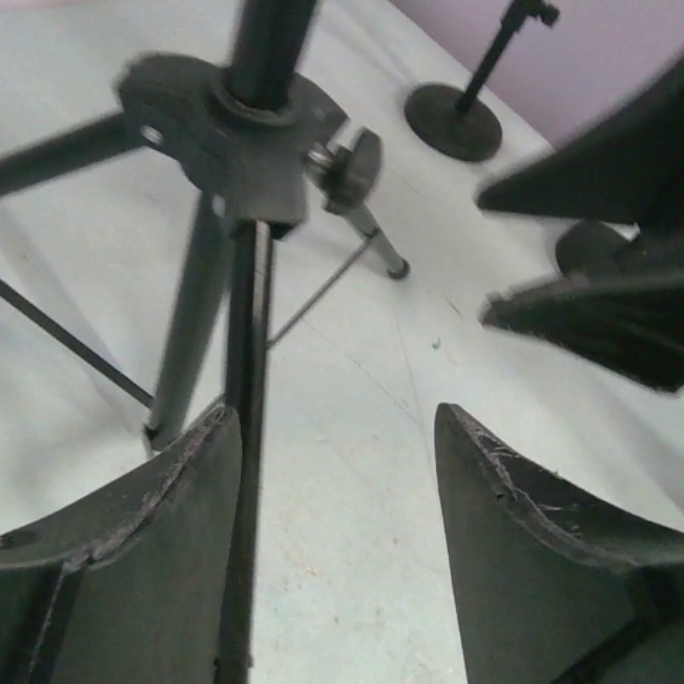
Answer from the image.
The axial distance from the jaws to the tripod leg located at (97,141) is 86 millimetres.
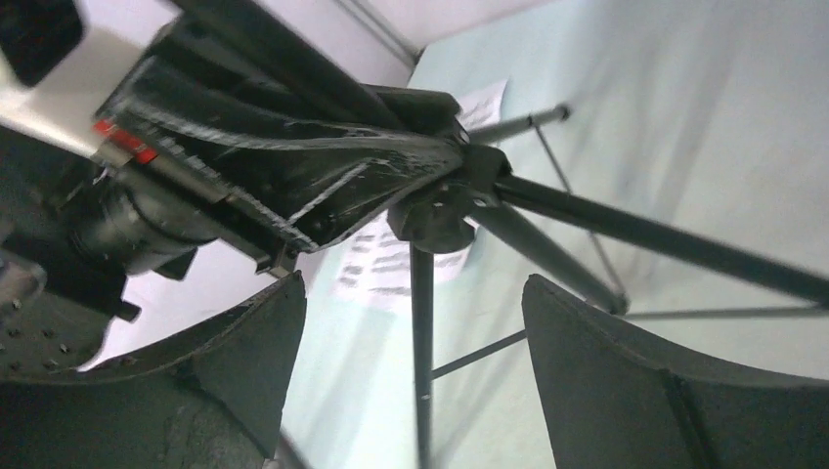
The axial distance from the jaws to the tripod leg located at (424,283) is 41 millimetres.
